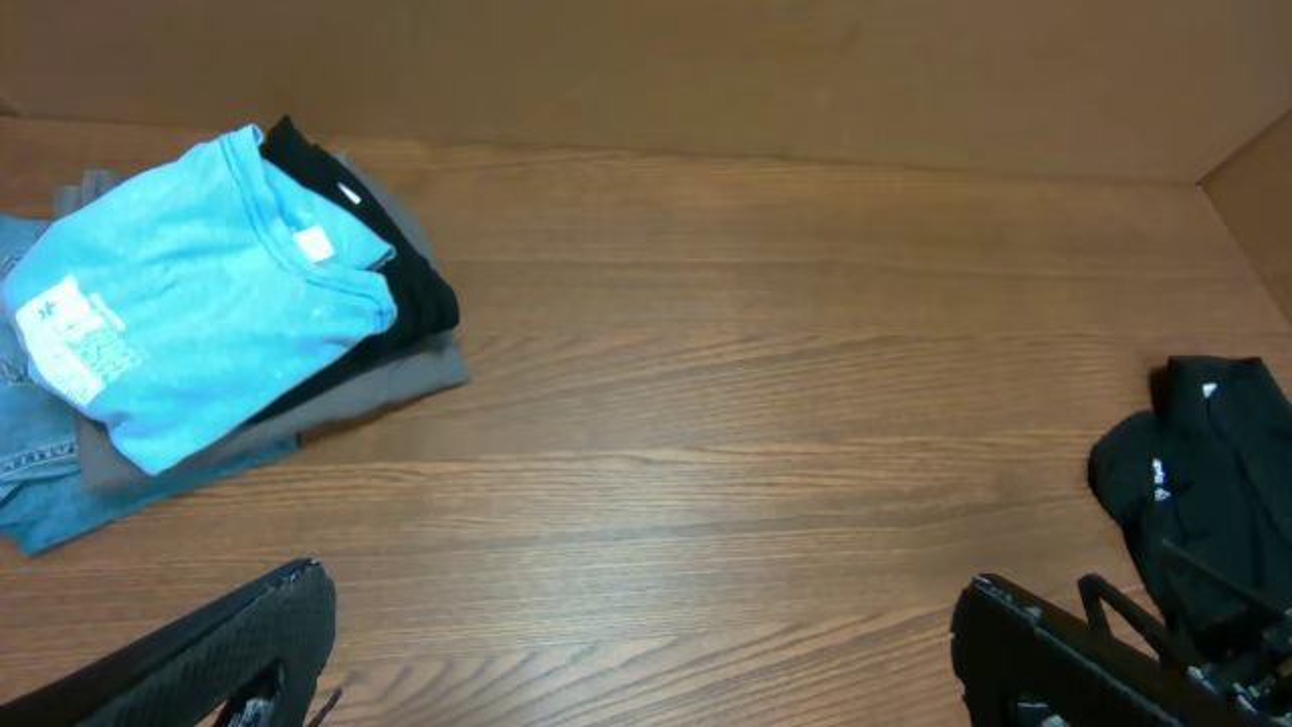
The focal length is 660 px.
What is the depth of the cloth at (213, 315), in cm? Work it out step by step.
True size ≈ 18.5 cm
Edges: (125, 181), (269, 401)
Size in the image = √((269 - 125)² + (401 - 181)²) = 263 px
Depth = focal length · true size / size in the image = 660 · 18.5 / 263 = 46.4 cm
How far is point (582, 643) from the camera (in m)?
0.52
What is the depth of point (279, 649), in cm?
8.2
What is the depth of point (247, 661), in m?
0.08
